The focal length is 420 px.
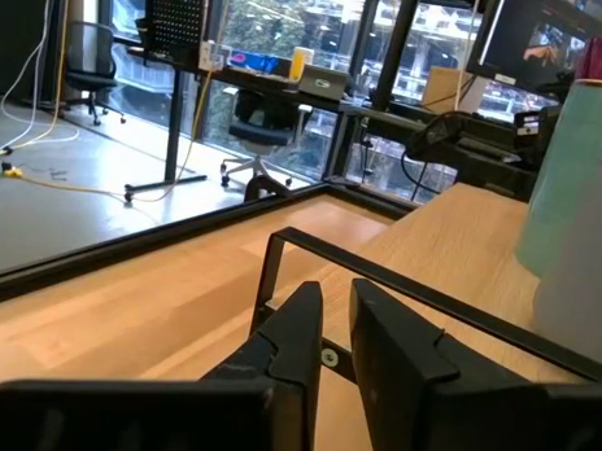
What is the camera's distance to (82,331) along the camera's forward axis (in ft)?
1.151

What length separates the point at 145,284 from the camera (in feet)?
1.429

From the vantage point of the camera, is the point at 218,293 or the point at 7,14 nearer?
the point at 218,293

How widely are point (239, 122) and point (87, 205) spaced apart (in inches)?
38.93

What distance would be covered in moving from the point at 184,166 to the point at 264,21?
1158 mm

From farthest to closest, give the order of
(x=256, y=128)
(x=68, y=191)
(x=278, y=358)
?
(x=68, y=191) → (x=256, y=128) → (x=278, y=358)

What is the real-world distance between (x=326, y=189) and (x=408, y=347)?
2.396 ft

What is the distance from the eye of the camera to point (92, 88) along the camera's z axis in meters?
3.033

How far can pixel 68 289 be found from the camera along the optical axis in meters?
0.398

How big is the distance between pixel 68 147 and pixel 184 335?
2914 millimetres

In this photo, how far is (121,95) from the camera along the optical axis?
11.156 ft

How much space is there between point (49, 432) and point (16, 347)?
0.358m

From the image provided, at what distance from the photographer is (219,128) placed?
2.781 m

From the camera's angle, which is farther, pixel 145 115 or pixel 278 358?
pixel 145 115

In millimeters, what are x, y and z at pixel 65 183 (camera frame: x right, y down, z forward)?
(-1307, -234, 2285)

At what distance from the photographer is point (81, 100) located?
3.200 meters

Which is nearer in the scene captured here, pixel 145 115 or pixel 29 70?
pixel 29 70

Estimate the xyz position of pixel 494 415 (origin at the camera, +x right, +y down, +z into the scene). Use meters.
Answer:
(0.020, 0.020, 0.044)

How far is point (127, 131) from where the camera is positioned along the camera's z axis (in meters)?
3.210

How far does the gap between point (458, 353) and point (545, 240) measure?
0.788ft

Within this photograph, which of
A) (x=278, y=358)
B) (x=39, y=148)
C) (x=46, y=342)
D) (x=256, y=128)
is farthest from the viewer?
(x=39, y=148)

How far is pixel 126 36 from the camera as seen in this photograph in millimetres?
3148

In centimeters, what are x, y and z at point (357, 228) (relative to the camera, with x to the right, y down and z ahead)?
(9.1, 0.6, 68.8)
